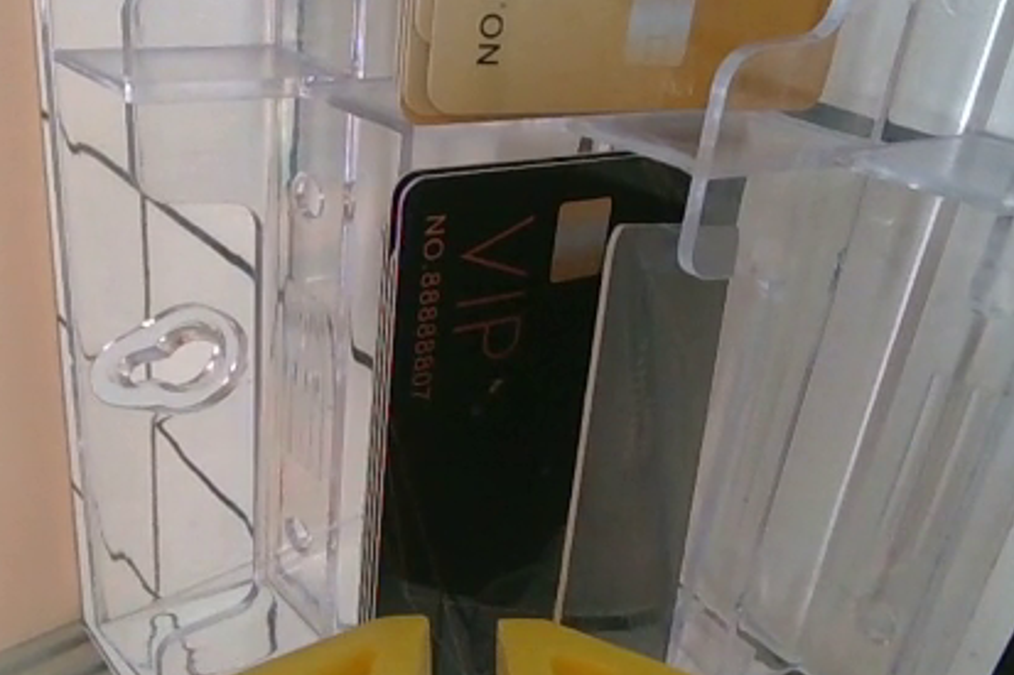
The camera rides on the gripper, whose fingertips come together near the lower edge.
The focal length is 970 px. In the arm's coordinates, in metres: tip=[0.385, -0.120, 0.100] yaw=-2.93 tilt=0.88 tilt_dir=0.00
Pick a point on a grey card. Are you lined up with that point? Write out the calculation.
Grey card: pixel (639, 425)
Spot straight below the gripper: (903, 420)
Offset right in the picture ≈ -0.021 m
Offset up in the picture ≈ 0.003 m
Picture right, in the arm's axes = (cos(yaw), sin(yaw)) = (cos(-2.93), sin(-2.93)) = (-0.978, -0.210)
Picture up, in the arm's axes = (-sin(yaw), cos(yaw)) = (0.210, -0.978)
Move = offset right · picture right + offset up · picture up = -0.021 · (-0.978, -0.210) + 0.003 · (0.210, -0.978) = (0.021, 0.001) m
Goal = tip + move = (0.385, -0.120) + (0.021, 0.001) = (0.406, -0.119) m
Length of the move = √(0.021² + 0.001²) = 0.021 m
Lined up (within 0.02 m)? 0.021 ≥ 0.02, so no
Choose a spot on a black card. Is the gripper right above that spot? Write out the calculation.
Black card: pixel (465, 425)
Spot straight below the gripper: (903, 420)
Offset right in the picture ≈ -0.027 m
Offset up in the picture ≈ 0.009 m
Picture right, in the arm's axes = (cos(yaw), sin(yaw)) = (cos(-2.93), sin(-2.93)) = (-0.978, -0.210)
Picture up, in the arm's axes = (-sin(yaw), cos(yaw)) = (0.210, -0.978)
Move = offset right · picture right + offset up · picture up = -0.027 · (-0.978, -0.210) + 0.009 · (0.210, -0.978) = (0.028, -0.003) m
Goal = tip + move = (0.385, -0.120) + (0.028, -0.003) = (0.413, -0.123) m
Length of the move = √(0.028² + (-0.003)²) = 0.028 m
Lined up (within 0.02 m)? 0.028 ≥ 0.02, so no
